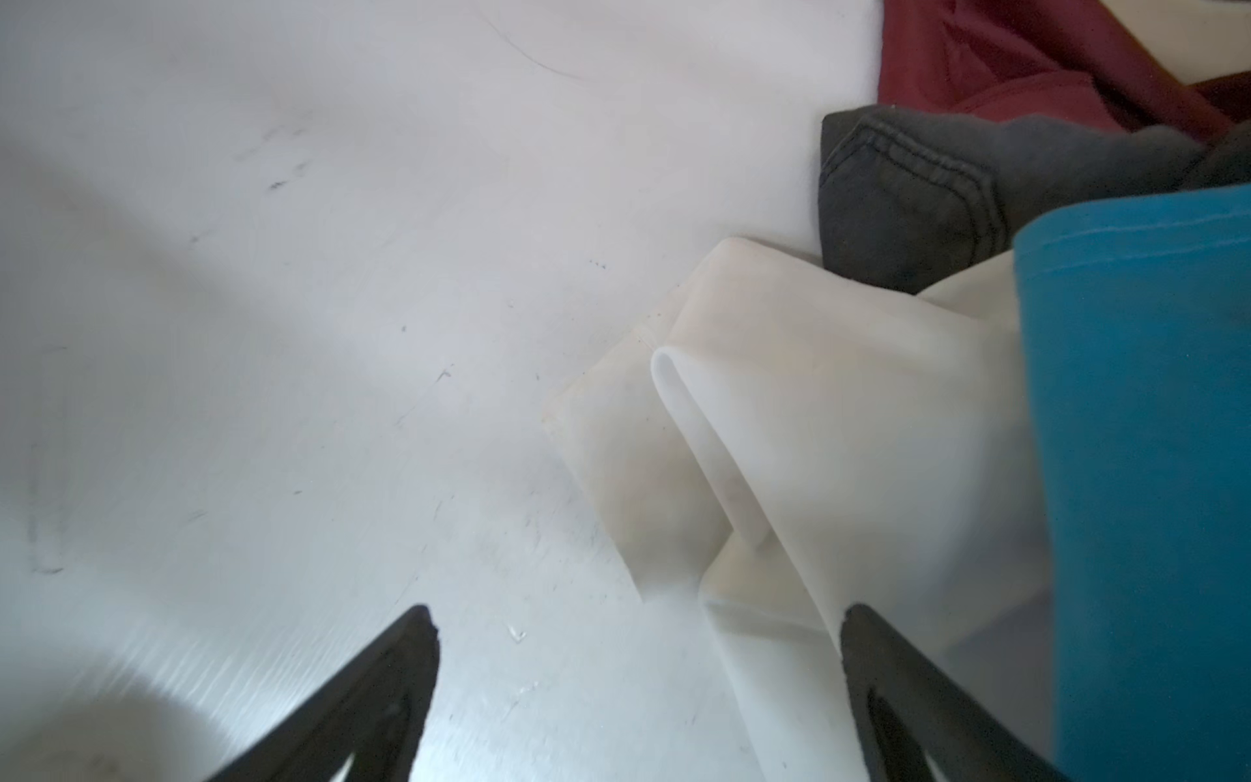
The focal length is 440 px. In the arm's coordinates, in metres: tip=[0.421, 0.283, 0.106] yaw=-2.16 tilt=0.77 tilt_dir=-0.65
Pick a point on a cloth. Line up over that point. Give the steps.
Cloth: pixel (1135, 270)
Going straight down, the gripper lands at: (616, 583)
Offset right in the image ≈ 0.114 m
Offset up in the image ≈ 0.072 m
Image right, in the arm's axes = (cos(yaw), sin(yaw)) = (cos(-2.16), sin(-2.16)) = (-0.556, -0.831)
Image up, in the arm's axes = (-sin(yaw), cos(yaw)) = (0.831, -0.556)
Move = offset right * image right + offset up * image up = 0.114 * (-0.556, -0.831) + 0.072 * (0.831, -0.556) = (-0.004, -0.135) m
New position = tip + move = (0.421, 0.283) + (-0.004, -0.135) = (0.417, 0.148) m
Length of the move = sqrt((-0.004)^2 + (-0.135)^2) = 0.135 m
Already lined up (within 0.02 m)? 0.135 >= 0.02, so no
